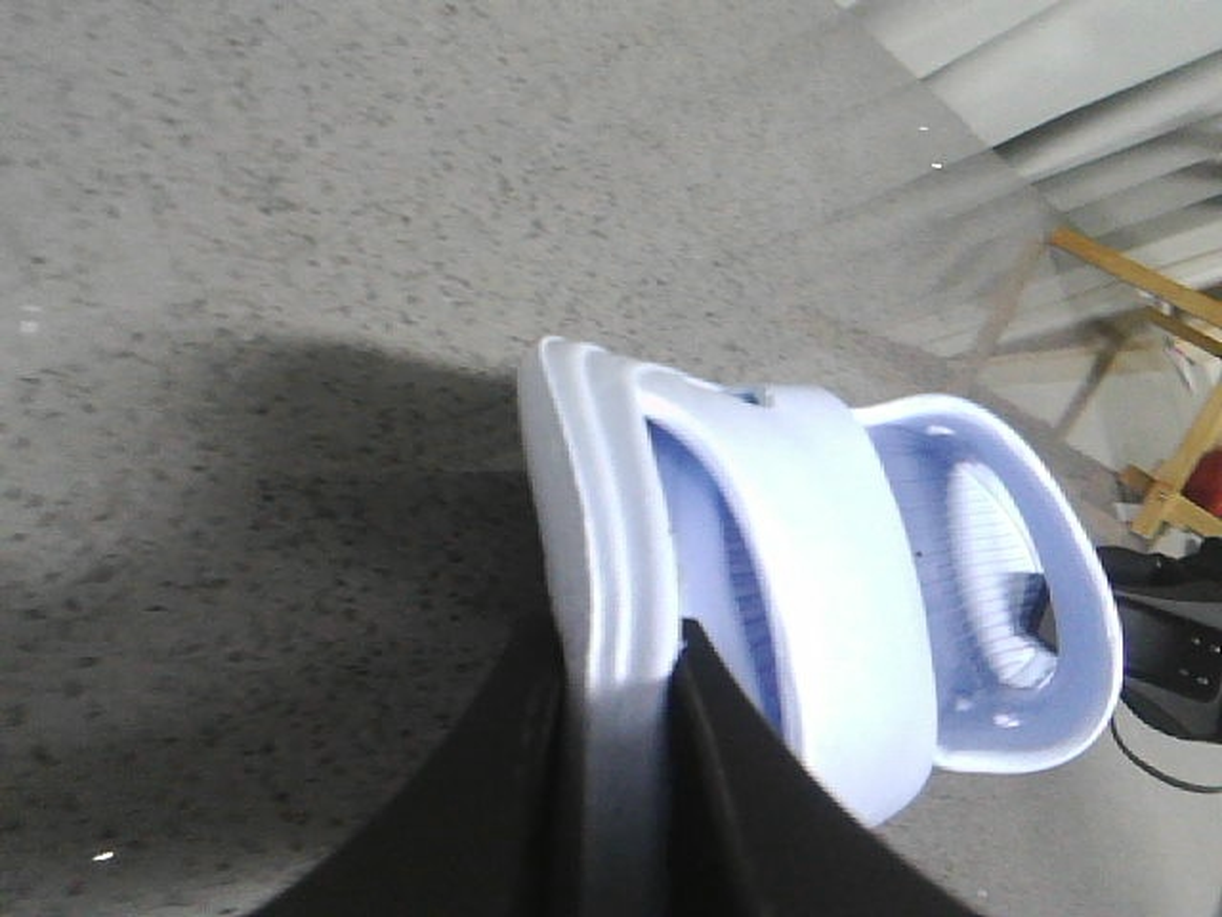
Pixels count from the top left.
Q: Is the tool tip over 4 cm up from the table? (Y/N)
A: Y.
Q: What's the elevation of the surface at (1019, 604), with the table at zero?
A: 8.4 cm.
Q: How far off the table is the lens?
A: 16.7 cm.
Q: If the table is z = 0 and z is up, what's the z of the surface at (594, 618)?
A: 10.2 cm.
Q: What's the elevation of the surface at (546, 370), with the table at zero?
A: 9.0 cm.
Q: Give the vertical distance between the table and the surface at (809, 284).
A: 0.0 cm.
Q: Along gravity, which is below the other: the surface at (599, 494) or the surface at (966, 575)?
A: The surface at (966, 575).
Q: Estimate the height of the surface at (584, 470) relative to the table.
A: 9.7 cm.
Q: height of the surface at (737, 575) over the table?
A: 8.3 cm.
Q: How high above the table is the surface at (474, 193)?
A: 0.0 cm.
